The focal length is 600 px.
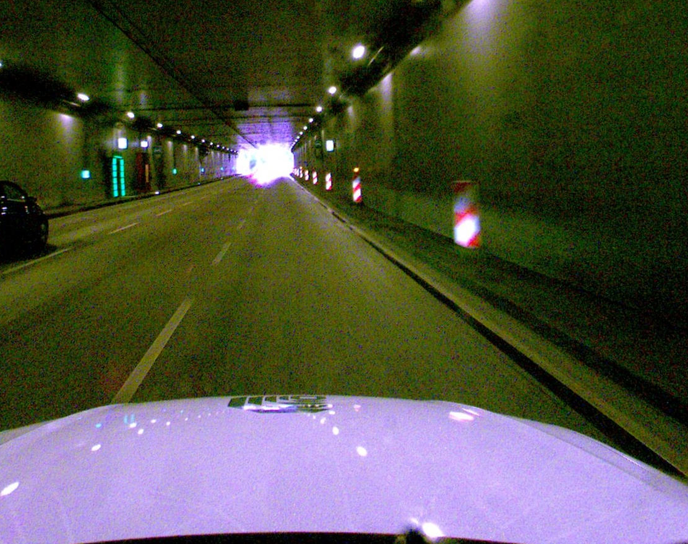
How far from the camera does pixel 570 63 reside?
22.4ft

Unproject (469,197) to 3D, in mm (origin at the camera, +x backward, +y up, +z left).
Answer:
(-10057, 1242, -1987)

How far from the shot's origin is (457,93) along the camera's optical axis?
10885 mm

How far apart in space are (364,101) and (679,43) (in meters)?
17.9

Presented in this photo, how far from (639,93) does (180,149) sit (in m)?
52.5

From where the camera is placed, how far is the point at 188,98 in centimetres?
2822

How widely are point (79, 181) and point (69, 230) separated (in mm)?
12068

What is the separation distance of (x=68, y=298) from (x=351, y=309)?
3459 millimetres

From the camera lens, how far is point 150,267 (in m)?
9.44

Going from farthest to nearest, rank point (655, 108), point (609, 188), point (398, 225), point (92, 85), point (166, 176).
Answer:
point (166, 176) > point (92, 85) > point (398, 225) > point (609, 188) > point (655, 108)

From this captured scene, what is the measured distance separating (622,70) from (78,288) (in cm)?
686

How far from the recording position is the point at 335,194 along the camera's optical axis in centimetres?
2997

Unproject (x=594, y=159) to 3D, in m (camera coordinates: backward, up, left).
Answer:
(-6.59, 1.20, -2.58)

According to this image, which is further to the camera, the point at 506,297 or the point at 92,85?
the point at 92,85

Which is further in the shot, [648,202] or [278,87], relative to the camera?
[278,87]

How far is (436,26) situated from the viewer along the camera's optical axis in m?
11.9

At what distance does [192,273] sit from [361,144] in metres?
15.8

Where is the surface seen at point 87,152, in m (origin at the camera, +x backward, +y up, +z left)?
(-27.06, 5.59, 12.40)

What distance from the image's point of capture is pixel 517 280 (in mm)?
7549

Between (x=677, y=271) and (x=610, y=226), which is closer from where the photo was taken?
(x=677, y=271)

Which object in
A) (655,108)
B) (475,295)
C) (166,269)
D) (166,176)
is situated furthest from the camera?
(166,176)

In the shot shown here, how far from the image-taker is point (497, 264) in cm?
869

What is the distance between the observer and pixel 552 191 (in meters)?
7.60
